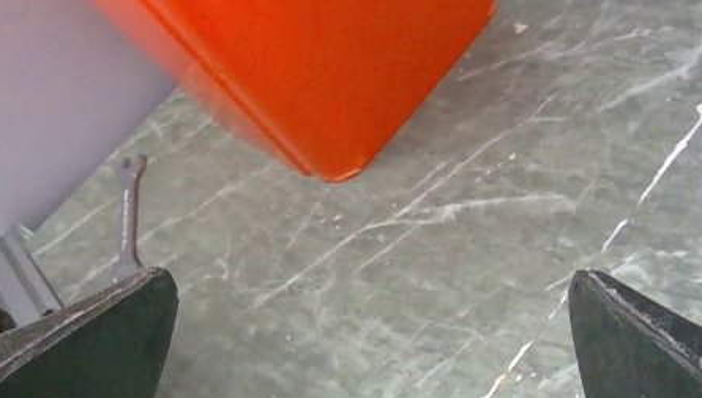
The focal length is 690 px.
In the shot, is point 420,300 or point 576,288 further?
point 420,300

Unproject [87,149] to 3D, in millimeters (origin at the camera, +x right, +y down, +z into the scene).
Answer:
(-280, -53, 751)

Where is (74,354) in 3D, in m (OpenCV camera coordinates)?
(-0.042, 0.024, 0.107)

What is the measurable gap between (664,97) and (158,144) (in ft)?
1.596

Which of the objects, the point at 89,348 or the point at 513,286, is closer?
the point at 89,348

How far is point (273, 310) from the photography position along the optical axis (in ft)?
1.711

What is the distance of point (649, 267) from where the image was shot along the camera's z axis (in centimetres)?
40.4

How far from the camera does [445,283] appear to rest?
1.524ft

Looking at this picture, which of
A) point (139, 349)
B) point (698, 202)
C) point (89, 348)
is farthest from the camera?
point (698, 202)

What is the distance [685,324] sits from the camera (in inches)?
4.09

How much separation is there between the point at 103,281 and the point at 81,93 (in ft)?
0.693

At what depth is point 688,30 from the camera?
1.603 ft

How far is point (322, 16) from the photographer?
18.49 inches

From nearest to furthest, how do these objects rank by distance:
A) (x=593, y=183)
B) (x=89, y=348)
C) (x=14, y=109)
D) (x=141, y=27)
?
(x=89, y=348) < (x=593, y=183) < (x=141, y=27) < (x=14, y=109)

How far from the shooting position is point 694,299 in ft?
1.251

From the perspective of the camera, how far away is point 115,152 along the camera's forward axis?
744 mm

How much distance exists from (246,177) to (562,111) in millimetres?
282

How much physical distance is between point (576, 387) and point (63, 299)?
18.59 inches

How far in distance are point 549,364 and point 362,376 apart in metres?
0.125

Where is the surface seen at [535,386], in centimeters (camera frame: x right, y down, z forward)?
(10.9, 11.0, 39.7)

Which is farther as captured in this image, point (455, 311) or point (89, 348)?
point (455, 311)

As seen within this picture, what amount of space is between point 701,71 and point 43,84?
0.598m

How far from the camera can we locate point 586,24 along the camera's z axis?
539 millimetres
